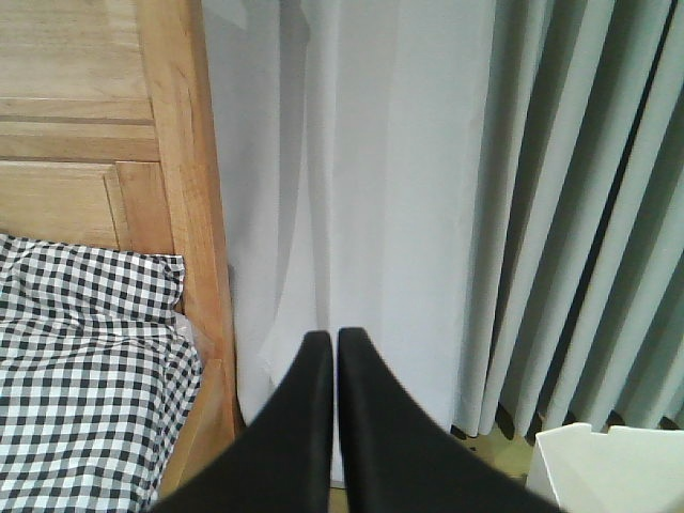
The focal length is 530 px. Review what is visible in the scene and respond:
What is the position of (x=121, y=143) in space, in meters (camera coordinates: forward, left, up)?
(0.727, 0.285, 0.122)

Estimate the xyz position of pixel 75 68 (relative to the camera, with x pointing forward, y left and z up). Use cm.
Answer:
(68.3, 32.6, 21.1)

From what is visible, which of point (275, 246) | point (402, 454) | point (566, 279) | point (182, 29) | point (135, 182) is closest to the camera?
point (402, 454)

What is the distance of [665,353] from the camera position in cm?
110.1

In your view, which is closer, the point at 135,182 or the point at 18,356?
the point at 18,356

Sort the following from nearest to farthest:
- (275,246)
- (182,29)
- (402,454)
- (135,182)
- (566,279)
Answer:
(402,454)
(182,29)
(135,182)
(275,246)
(566,279)

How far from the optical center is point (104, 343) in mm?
694

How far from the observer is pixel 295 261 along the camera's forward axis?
90.9 cm

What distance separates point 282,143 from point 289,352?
370 millimetres

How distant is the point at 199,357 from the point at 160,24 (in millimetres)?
482

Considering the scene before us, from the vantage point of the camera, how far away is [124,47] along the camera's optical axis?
0.67 metres

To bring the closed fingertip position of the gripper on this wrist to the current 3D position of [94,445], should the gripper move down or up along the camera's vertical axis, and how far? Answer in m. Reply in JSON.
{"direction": "down", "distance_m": 0.203}

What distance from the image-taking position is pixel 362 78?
75.3 centimetres

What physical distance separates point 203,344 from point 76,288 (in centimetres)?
21.5

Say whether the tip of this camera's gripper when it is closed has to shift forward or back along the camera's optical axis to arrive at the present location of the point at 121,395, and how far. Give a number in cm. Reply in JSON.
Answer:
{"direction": "forward", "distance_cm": 51.4}

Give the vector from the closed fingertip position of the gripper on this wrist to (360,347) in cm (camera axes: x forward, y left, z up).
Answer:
(-1.3, -0.6, 0.7)

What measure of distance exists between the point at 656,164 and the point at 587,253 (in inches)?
7.88

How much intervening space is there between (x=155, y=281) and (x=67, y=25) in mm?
360

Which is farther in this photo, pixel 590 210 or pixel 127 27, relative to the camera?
pixel 590 210

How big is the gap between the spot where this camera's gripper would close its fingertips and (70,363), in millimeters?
617

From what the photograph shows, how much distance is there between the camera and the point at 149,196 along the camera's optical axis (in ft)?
2.50

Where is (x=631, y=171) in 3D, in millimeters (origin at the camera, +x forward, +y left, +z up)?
(881, -497, 102)

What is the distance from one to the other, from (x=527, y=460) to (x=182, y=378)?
33.23 inches

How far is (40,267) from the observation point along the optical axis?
2.493ft

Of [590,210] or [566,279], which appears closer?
[590,210]

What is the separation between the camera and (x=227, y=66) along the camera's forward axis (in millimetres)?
804

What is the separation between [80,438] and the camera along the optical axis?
0.59m
